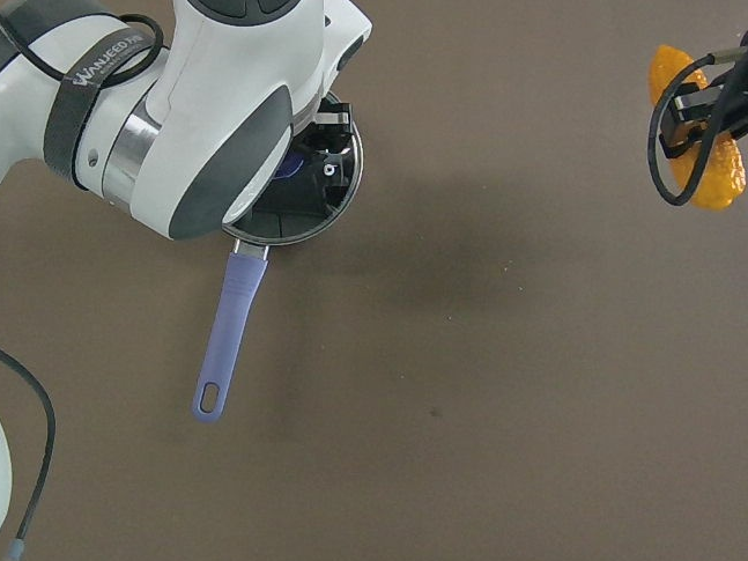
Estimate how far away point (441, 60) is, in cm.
87.6
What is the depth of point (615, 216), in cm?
85.1
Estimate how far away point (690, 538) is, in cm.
81.8
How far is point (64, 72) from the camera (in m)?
0.429
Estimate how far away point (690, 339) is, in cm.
84.2
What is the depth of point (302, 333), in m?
0.843
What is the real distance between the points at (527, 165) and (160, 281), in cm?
41.6
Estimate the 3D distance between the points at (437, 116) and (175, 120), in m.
0.508
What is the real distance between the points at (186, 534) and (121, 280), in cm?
27.2
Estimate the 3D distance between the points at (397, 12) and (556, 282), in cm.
34.3
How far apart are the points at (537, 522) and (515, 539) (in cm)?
2.9
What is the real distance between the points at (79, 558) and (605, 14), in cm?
81.2
